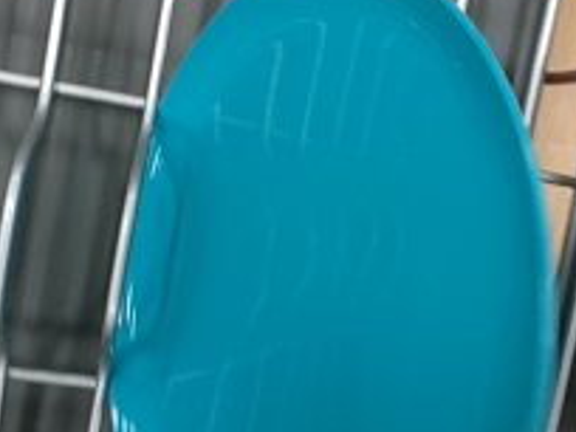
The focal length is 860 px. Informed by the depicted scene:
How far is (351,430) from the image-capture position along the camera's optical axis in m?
0.198

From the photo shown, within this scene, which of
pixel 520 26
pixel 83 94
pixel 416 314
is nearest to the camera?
pixel 416 314

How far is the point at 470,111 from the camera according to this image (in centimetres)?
17.3

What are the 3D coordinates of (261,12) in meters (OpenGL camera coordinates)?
(-0.007, 0.055, -0.232)

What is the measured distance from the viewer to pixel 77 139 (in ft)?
0.945

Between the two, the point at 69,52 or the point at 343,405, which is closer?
the point at 343,405

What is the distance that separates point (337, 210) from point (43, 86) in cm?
10.6

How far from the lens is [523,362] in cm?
15.4

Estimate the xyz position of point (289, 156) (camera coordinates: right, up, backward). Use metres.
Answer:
(0.000, 0.016, -0.229)

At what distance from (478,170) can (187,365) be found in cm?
12.2

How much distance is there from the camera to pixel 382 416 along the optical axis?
18.9 cm

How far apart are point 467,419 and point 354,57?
0.291ft

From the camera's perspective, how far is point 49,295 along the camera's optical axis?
292 millimetres

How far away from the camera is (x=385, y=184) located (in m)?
0.198

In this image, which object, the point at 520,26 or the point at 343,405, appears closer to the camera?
the point at 343,405

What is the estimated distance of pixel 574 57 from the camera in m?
0.336

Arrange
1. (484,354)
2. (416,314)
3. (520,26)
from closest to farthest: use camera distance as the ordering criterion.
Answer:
(484,354)
(416,314)
(520,26)

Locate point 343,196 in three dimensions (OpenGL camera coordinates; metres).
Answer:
(0.013, 0.005, -0.210)

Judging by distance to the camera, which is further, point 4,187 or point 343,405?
point 4,187

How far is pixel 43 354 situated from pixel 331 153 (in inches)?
5.34

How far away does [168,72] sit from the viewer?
11.42 inches

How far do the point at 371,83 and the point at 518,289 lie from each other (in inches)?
2.61

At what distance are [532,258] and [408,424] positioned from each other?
49 millimetres
